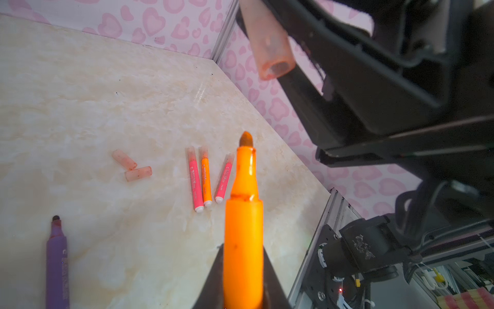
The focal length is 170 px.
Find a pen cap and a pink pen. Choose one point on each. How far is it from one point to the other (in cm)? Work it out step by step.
Pen cap: pixel (268, 35), depth ~ 6.9 cm
Pink pen: pixel (191, 151), depth ~ 36.4 cm
Gap across the image ~ 12.2 cm
Depth gap = 36.4 - 6.9 = 29.5 cm
Distance = sqrt(gap across the image**2 + depth gap**2) = sqrt(12.2**2 + 29.5**2) = 31.9 cm
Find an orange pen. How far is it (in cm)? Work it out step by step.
Position in the image: (242, 258)
Edges: (225, 220), (262, 220)
Apparent span = 262 - 225 = 37 px
Actual span ~ 1.5 cm
Depth = focal length * actual span / apparent span = 170 * 1.5 / 37 = 6.9 cm
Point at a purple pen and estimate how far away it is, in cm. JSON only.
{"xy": [57, 265], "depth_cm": 17.4}
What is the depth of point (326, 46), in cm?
6.2
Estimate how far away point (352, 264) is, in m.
0.32
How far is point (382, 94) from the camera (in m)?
0.06
